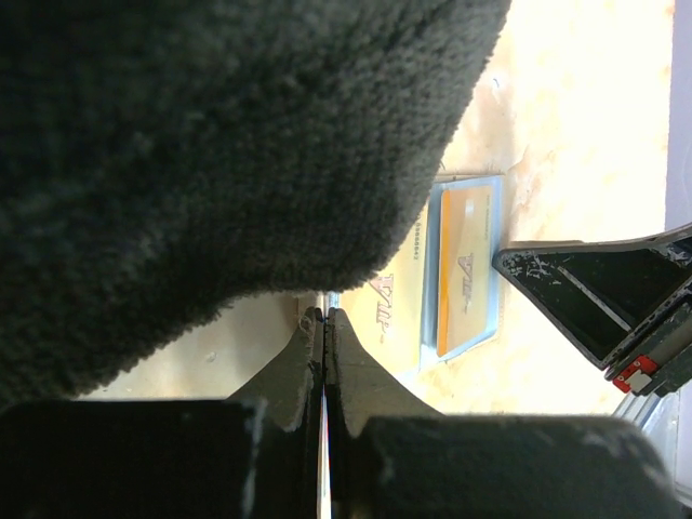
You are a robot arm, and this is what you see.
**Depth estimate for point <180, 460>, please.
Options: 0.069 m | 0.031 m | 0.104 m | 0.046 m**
0.031 m

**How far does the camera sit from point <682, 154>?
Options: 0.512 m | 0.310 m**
0.512 m

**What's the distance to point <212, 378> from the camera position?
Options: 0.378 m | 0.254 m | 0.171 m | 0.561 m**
0.171 m

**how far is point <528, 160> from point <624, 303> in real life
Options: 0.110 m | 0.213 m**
0.110 m

